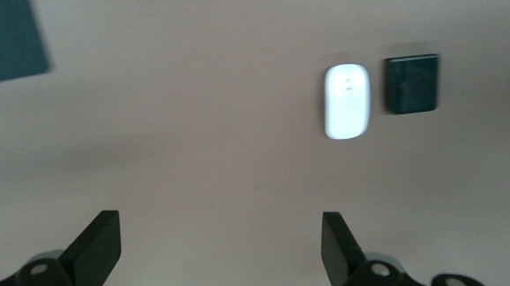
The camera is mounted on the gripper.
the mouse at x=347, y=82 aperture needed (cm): 7
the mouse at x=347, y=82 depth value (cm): 48
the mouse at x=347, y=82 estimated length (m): 0.11
